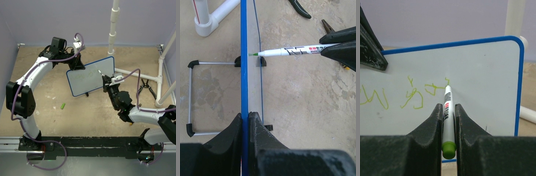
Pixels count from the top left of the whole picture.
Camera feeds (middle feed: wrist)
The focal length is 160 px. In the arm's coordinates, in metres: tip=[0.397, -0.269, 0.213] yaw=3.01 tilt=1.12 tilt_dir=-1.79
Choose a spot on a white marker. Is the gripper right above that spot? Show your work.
White marker: at (293, 50)
Going straight down, the gripper lands at: (248, 115)
Gap right in the picture: about 0.055 m
Gap up in the picture: about 0.080 m
Picture right, in the arm's axes = (cos(yaw), sin(yaw)) = (cos(3.01), sin(3.01)) = (-0.991, 0.131)
Picture up, in the arm's axes = (-sin(yaw), cos(yaw)) = (-0.131, -0.991)
Move = gap right * picture right + gap up * picture up = 0.055 * (-0.991, 0.131) + 0.080 * (-0.131, -0.991) = (-0.065, -0.072) m
Target = tip + move = (0.397, -0.269) + (-0.065, -0.072) = (0.332, -0.341) m
Distance to move = sqrt((-0.065)^2 + (-0.072)^2) = 0.097 m
Lined up (within 0.02 m)? 0.097 >= 0.02, so no
